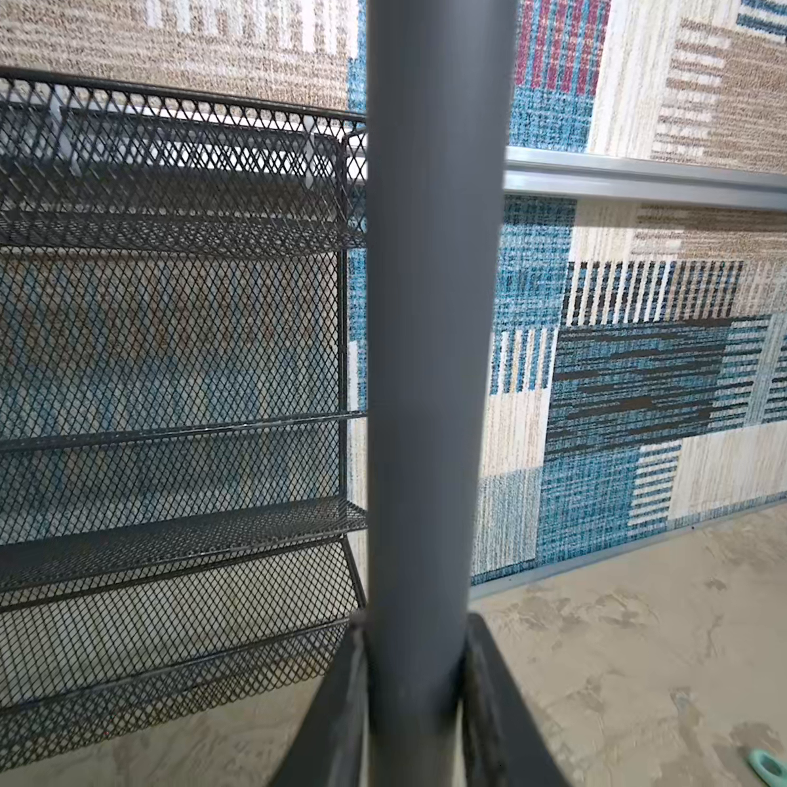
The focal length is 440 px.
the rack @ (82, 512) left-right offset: left by 243 mm
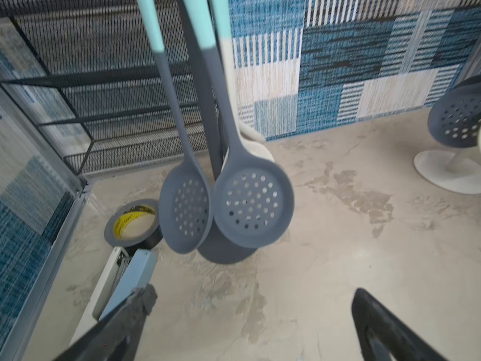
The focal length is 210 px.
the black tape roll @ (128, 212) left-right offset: left by 252 mm
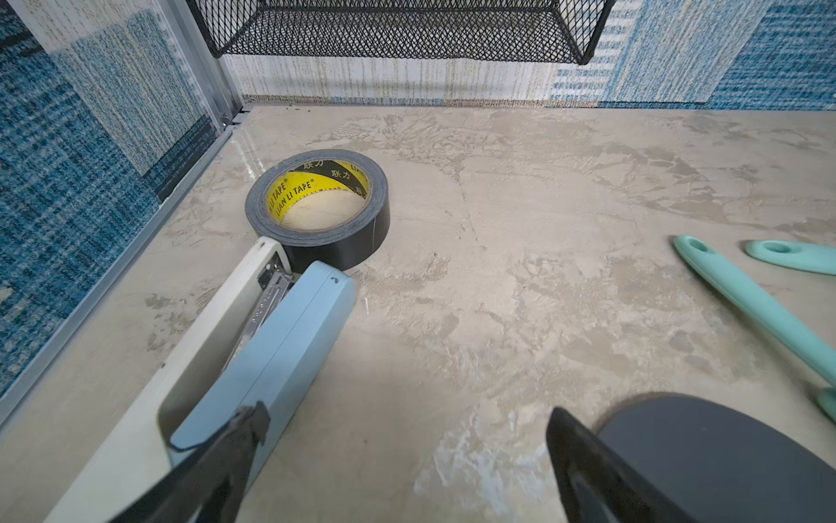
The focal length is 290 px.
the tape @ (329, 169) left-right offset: left by 65 mm
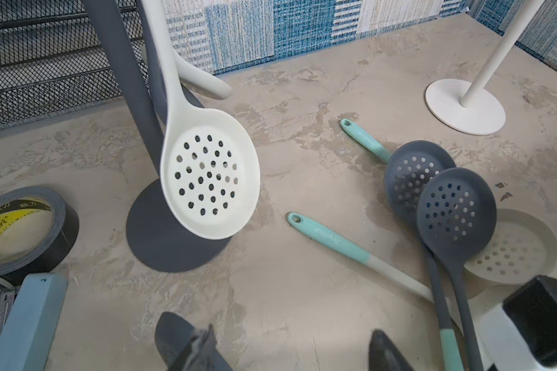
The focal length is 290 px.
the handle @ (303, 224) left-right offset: right by 15 mm
